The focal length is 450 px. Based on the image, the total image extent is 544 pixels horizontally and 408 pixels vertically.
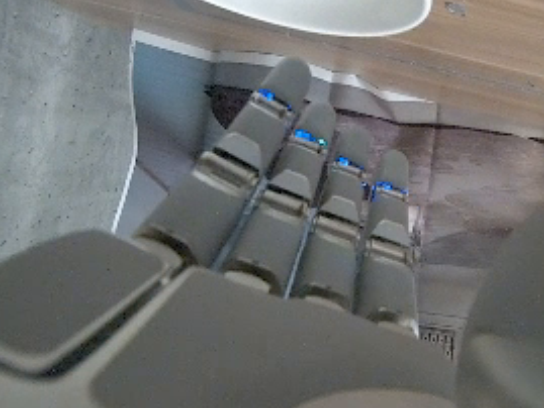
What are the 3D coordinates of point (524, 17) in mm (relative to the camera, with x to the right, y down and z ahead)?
(193, -134, 306)

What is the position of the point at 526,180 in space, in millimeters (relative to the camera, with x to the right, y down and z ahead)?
(478, -40, 755)

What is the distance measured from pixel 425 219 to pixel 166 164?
45.7 cm

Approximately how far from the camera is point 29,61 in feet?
2.400

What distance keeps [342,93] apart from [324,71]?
0.044 meters

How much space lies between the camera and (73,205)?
925 millimetres

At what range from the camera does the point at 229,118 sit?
0.773 meters

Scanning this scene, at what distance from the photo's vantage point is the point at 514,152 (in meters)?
0.764

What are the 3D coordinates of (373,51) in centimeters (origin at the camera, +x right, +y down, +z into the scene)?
(12.6, -17.4, 53.4)

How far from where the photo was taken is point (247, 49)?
723mm

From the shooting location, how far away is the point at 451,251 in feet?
2.565

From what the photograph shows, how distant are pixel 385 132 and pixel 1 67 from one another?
1.804 feet

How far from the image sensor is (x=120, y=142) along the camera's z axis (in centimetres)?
103.8

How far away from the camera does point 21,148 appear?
75.0 centimetres

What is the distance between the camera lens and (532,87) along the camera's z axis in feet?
1.656
